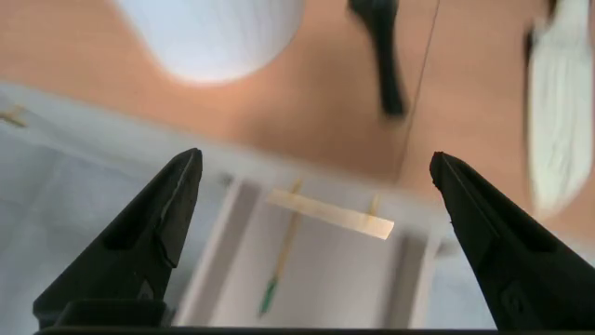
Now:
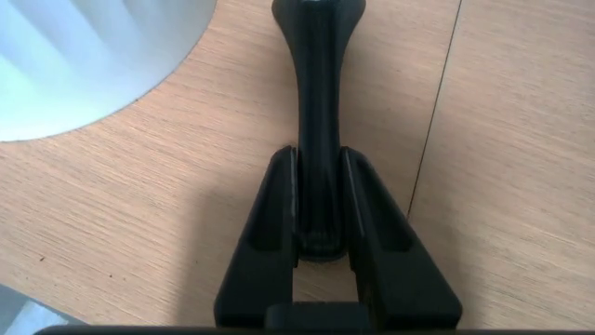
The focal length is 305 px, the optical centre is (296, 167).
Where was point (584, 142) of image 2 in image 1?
[500, 73]
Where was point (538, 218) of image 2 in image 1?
[474, 110]
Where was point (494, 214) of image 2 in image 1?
[452, 110]
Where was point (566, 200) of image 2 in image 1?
[488, 101]
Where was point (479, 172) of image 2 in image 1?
[444, 91]
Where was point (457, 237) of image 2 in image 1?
[434, 121]
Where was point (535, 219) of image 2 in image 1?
[472, 110]
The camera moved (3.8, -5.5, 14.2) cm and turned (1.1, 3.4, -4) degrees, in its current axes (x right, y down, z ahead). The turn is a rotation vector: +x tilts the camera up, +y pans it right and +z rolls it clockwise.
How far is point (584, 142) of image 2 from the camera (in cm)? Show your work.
In image 1: (500, 73)
Lens distortion: small
Without the rotation = (500, 73) rotated by (-1.1, -3.4, 4) degrees = (479, 96)
Disparity in x = 479 - 584 = -105 px
Pixels from centre = 479 - 296 = 183 px
Depth = (focal length · move right - pixels from centre · move ahead) / disparity = (305 · 3.8 - 183 · 14.2) / (-105) = (1159 - 2598.6) / (-105) = -1439.6 / (-105) = 13.7 cm
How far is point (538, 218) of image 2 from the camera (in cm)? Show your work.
In image 1: (474, 110)
Lens distortion: small
Without the rotation = (474, 110) rotated by (-1.1, -3.4, 4) degrees = (453, 129)
Disparity in y = 129 - 218 = -89 px
Pixels from centre = 129 - 167 = -38 px
Depth = (focal length · move down - pixels from centre · move ahead) / disparity = (305 · (-5.5) - (-38) · 14.2) / (-89) = (-1677.5 - (-539.6)) / (-89) = -1137.9 / (-89) = 12.8 cm
